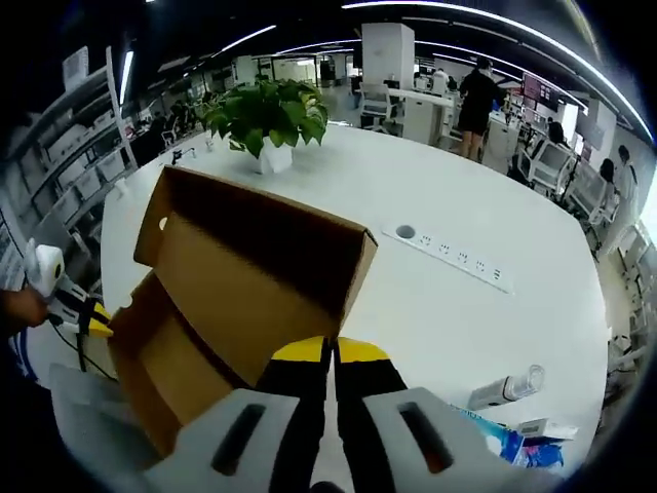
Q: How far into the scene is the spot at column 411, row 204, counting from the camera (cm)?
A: 48.7 cm.
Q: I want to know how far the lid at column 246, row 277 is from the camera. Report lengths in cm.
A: 17.9 cm.
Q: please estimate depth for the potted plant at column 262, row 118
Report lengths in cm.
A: 47.3 cm.
